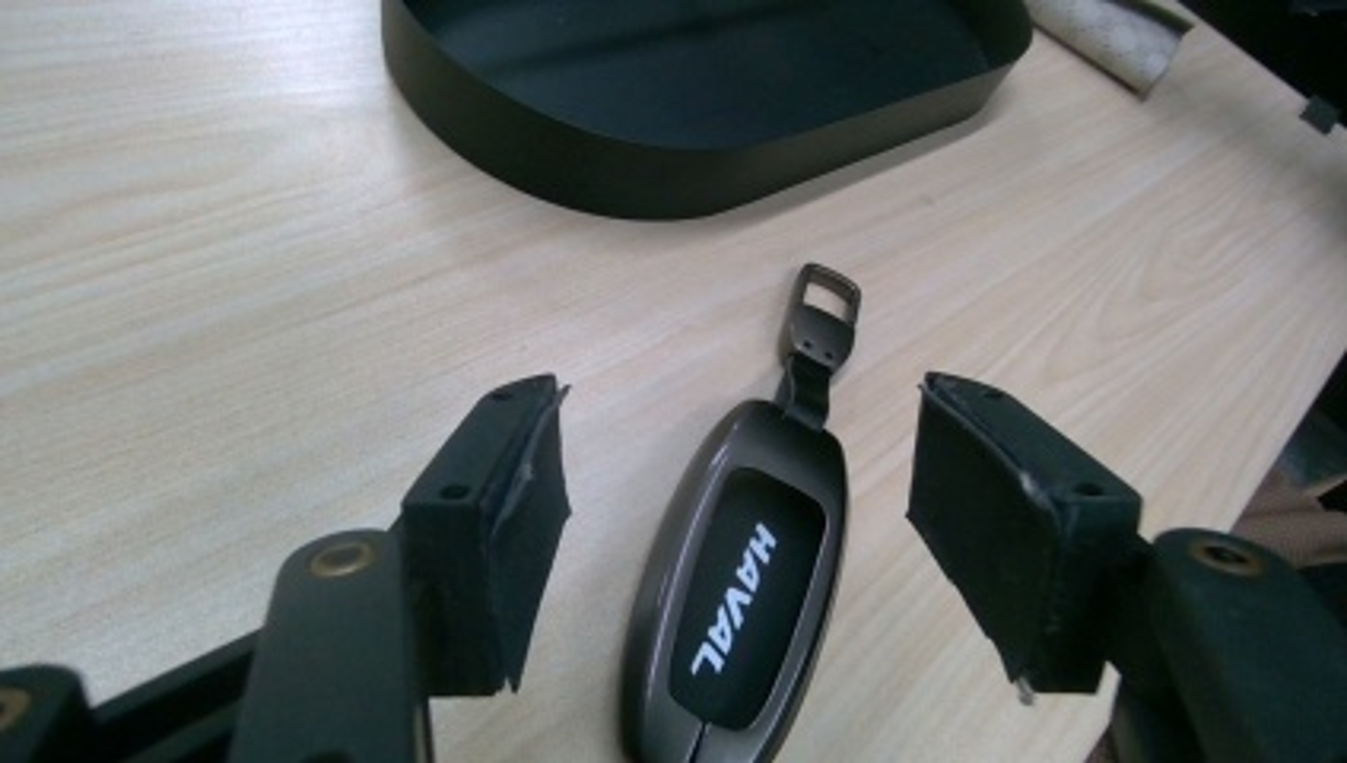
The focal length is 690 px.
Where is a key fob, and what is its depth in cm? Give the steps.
Pixel: (744, 554)
Edge pixels: (675, 497), (840, 545)
Apparent size = sqrt((840 - 675)**2 + (545 - 497)**2) = 172 px
Real size ~ 3.9 cm
Depth = focal length * real size / apparent size = 690 * 3.9 / 172 = 15.6 cm
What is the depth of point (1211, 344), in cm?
27.3
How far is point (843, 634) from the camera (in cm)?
16.4
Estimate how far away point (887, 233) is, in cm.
24.8
